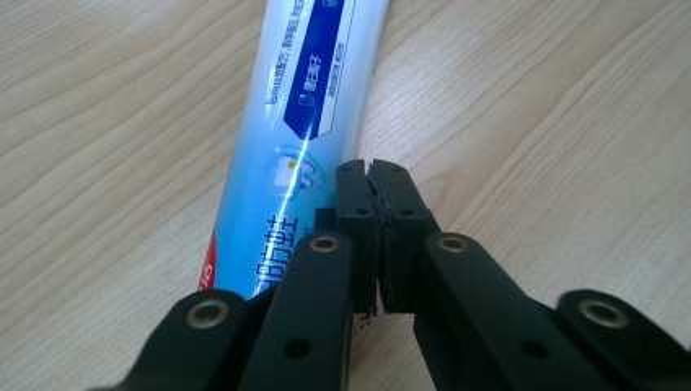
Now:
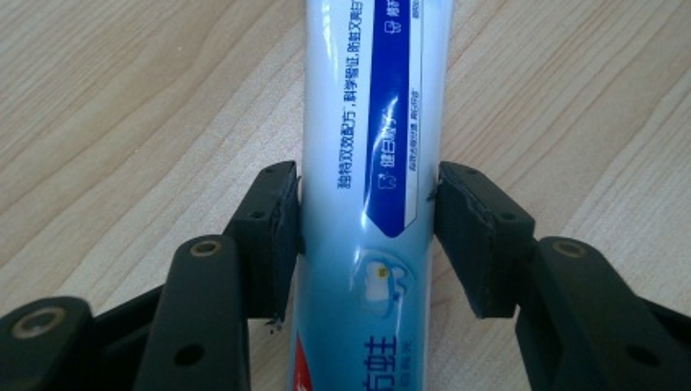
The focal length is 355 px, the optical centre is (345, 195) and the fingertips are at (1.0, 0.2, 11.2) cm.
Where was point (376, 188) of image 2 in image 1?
[295, 103]
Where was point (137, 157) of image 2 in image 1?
[109, 101]
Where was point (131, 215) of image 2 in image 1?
[92, 146]
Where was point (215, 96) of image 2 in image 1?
[187, 60]
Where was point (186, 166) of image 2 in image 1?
[151, 111]
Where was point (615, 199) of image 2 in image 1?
[528, 167]
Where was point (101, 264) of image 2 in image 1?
[55, 186]
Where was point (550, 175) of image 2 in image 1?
[470, 142]
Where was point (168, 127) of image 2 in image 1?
[142, 80]
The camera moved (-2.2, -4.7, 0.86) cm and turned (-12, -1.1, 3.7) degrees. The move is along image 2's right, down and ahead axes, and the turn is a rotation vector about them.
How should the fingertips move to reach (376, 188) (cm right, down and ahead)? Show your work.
Match in image 1: (295, 103)
Lens distortion: small
Without the rotation = (295, 103) rotated by (12, 1.1, -3.7) degrees = (289, 22)
Parallax in y = 22 - 188 = -166 px
Pixels from centre = 22 - 195 = -173 px
Depth = (focal length * move down - pixels from centre * move ahead) / parallax = (355 * (-4.7) - (-173) * 0.86) / (-166) = (-1668.5 - (-148.78)) / (-166) = -1519.72 / (-166) = 9.2 cm
Right of the camera = (x - centre x) * depth / focal length = (376 - 345) * 9.2 / 355 = 0.8 cm
Down from the camera = (y - centre y) * depth / focal length = (188 - 195) * 9.2 / 355 = -0.2 cm
Offset = (right, down, depth) - fingertips = (0.8, -0.2, 9.2) - (1.0, 0.2, 11.2) = (-0.2, -0.4, -2.0) cm
If I closed now, would that point be between the fingertips? yes
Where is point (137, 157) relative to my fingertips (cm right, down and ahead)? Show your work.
Match in image 1: (109, 101)
Lens distortion: small
Without the rotation = (109, 101) rotated by (12, 1.1, -3.7) degrees = (93, 34)
Parallax in y = 34 - 157 = -123 px
Pixels from centre = 34 - 195 = -161 px
Depth = (focal length * move down - pixels from centre * move ahead) / parallax = (355 * (-4.7) - (-161) * 0.86) / (-123) = (-1668.5 - (-138.46)) / (-123) = -1530.04 / (-123) = 12.4 cm
Right of the camera = (x - centre x) * depth / focal length = (137 - 345) * 12.4 / 355 = -7.3 cm
Down from the camera = (y - centre y) * depth / focal length = (157 - 195) * 12.4 / 355 = -1.3 cm
Offset = (right, down, depth) - fingertips = (-7.3, -1.3, 12.4) - (1.0, 0.2, 11.2) = (-8.3, -1.5, 1.2) cm
If I closed now, would that point be between the fingertips? no
